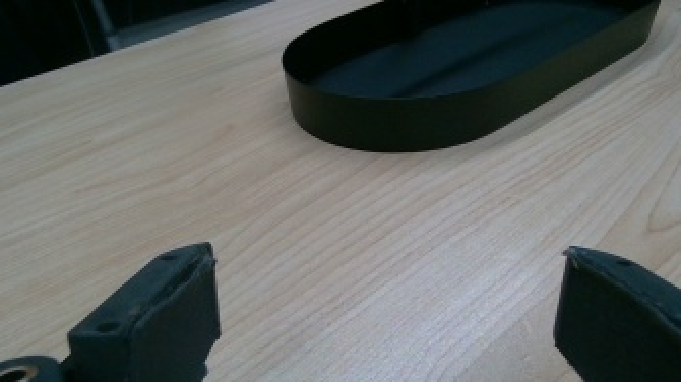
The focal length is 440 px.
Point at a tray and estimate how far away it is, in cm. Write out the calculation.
Position in the image: (417, 74)
Edge pixels: (287, 76), (588, 76)
Size in pixels = 588 - 287 = 301 px
Real size ~ 19.1 cm
Depth = focal length * real size / size in pixels = 440 * 19.1 / 301 = 27.9 cm
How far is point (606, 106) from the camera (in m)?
0.25
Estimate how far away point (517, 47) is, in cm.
32.4
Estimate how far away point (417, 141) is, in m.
0.23
